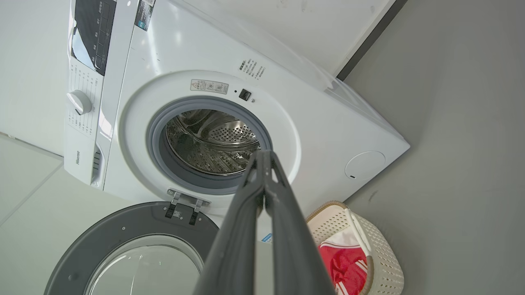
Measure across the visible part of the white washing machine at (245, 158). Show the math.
Physical size ≈ 88.1 cm
Edge pixels: (65, 143), (381, 170)
Size in pixels = √((381 − 65)² + (170 − 143)²) = 317 px
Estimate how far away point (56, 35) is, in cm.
76.3
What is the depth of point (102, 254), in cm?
50.0
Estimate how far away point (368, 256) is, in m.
0.389
